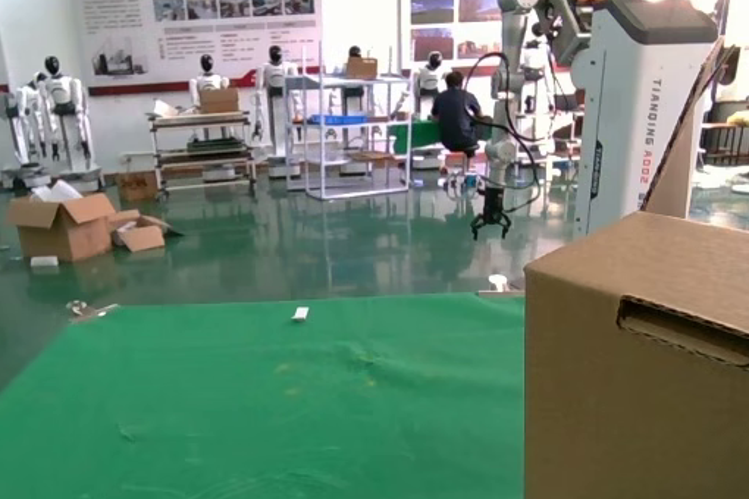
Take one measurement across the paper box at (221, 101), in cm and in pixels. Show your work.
Physical size ~ 35.7 cm
Edges: (200, 101), (238, 101)
Apparent size = 238 - 200 = 38 px
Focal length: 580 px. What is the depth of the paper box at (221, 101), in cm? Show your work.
Depth = focal length * physical size / apparent size = 580 * 35.7 / 38 = 544.9 cm
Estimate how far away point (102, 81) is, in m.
6.109
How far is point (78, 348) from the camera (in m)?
0.855
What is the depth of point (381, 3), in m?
6.001
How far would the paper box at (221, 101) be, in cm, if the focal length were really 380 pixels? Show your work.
Depth = focal length * physical size / apparent size = 380 * 35.7 / 38 = 357.0 cm
